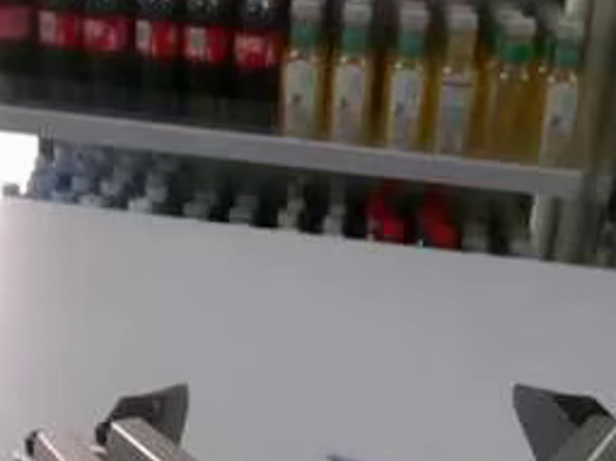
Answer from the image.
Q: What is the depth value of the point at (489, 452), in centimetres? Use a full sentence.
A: From the viewpoint of this photo, the point at (489, 452) is 38.5cm away.
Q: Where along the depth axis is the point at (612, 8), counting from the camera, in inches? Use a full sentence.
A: In camera coordinates, the point at (612, 8) has a depth of 41.3in.
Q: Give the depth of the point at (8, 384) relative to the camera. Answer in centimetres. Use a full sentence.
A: From where the picture was taken, the point at (8, 384) is about 40.0cm away.
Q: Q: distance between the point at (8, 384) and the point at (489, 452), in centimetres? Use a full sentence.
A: The vector from the point at (8, 384) to the point at (489, 452) has a length of 23.9cm.
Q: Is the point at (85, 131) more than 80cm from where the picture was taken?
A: Yes
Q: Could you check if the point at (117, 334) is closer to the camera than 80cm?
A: Yes
